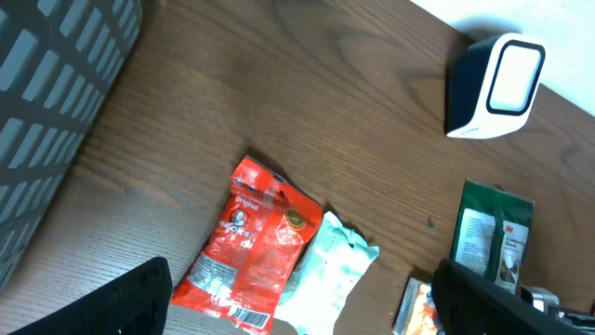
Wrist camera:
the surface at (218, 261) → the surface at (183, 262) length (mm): 48
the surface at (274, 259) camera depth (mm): 313
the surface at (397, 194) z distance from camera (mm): 397
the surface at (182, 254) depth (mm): 315
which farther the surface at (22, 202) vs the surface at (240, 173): surface at (240, 173)
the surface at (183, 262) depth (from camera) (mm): 316
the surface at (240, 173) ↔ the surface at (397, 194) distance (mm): 210
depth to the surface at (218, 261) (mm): 295
